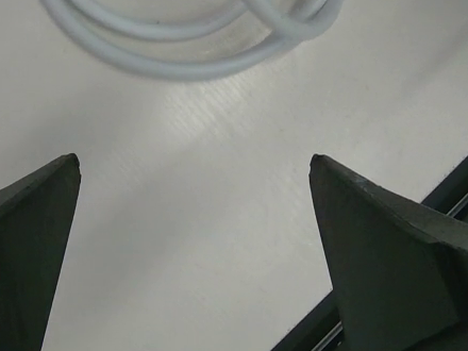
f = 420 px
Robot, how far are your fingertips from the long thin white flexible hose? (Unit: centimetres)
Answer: roughly 22.8 cm
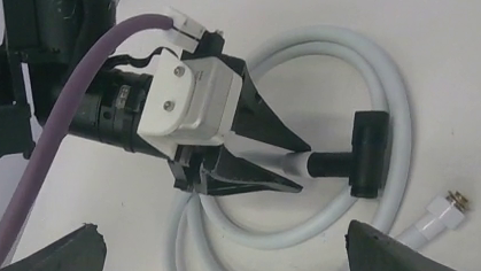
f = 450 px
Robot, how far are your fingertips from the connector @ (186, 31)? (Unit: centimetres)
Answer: roughly 12.7 cm
